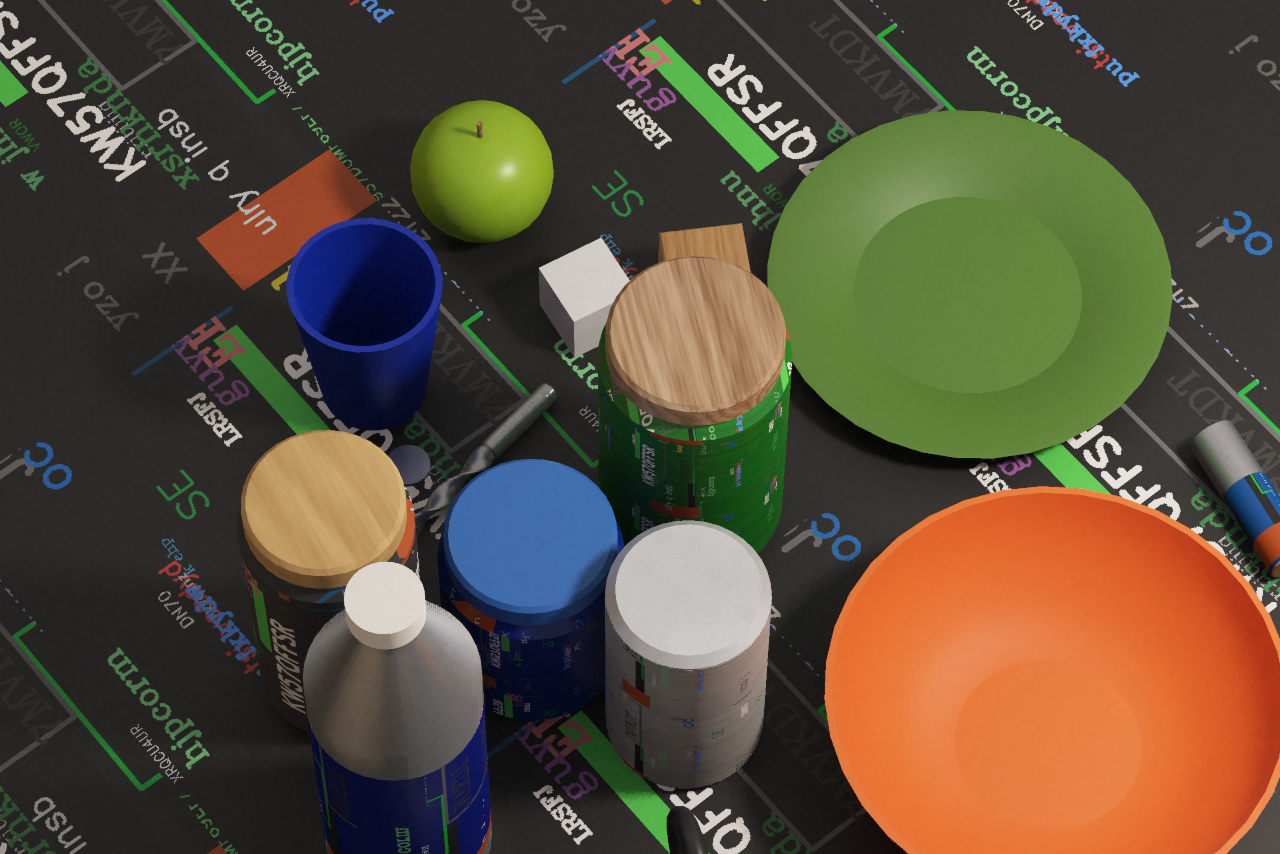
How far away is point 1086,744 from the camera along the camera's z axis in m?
1.84

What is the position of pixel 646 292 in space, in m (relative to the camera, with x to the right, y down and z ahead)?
(0.003, -0.054, 1.781)

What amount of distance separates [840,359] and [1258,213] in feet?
0.68

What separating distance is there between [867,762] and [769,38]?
0.38m

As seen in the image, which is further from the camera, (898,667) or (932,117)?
(932,117)

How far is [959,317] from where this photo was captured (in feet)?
6.38

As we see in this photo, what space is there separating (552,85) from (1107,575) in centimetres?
35.3

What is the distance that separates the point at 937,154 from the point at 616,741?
12.75 inches

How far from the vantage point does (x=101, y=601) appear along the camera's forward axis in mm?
1879

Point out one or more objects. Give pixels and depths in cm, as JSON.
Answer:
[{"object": "plate", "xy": [970, 284], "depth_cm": 195.2}, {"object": "battery", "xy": [1242, 488], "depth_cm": 188.5}]

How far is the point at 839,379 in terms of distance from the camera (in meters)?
1.92

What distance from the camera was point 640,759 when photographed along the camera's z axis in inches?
71.72

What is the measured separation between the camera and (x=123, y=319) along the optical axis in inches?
76.61

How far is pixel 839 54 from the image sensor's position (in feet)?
6.61

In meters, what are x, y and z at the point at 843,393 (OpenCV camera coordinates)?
(0.088, -0.015, 1.913)

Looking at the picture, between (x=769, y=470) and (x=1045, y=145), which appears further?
(x=1045, y=145)

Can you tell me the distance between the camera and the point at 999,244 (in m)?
1.96

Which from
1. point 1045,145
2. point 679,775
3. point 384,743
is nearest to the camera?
point 384,743
